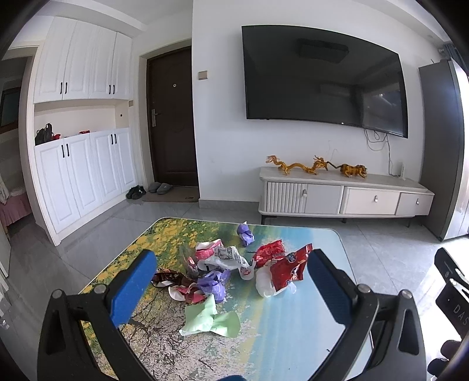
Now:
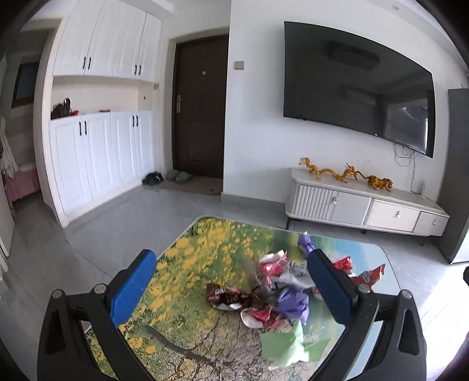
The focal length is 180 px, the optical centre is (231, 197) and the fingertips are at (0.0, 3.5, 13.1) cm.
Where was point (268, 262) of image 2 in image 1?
[203, 248]
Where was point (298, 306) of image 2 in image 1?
[210, 281]
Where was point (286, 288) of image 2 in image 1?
[214, 270]
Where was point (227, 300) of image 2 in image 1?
[162, 279]
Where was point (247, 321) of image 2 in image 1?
[173, 295]
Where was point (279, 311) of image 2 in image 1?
[198, 286]
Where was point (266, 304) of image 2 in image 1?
[192, 282]
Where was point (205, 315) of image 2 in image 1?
[147, 291]
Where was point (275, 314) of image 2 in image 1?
[196, 289]
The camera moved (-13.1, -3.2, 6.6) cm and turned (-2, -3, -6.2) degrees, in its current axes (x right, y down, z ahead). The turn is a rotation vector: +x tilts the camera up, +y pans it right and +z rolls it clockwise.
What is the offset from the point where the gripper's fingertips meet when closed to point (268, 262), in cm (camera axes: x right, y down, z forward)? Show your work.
Same point in image 1: (203, 248)
Lens distortion: too large to triangulate
Depth ≈ 34.0 cm
Right of the camera ≈ 7.4 cm
Down from the camera ≈ 13.0 cm
Offset = (right, down, depth) − fingertips = (7.4, 13.0, 34.0) − (0.0, 3.5, 13.1) = (7.4, 9.5, 20.9) cm
Between the fingers? no
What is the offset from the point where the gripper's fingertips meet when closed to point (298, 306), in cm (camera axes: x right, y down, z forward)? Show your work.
Same point in image 1: (210, 281)
Lens distortion: too large to triangulate
Depth ≈ 20.9 cm
Right of the camera ≈ 9.5 cm
Down from the camera ≈ 15.5 cm
Offset = (right, down, depth) − fingertips = (9.5, 15.5, 20.9) − (0.0, 3.5, 13.1) = (9.5, 12.0, 7.8) cm
Between the fingers? no
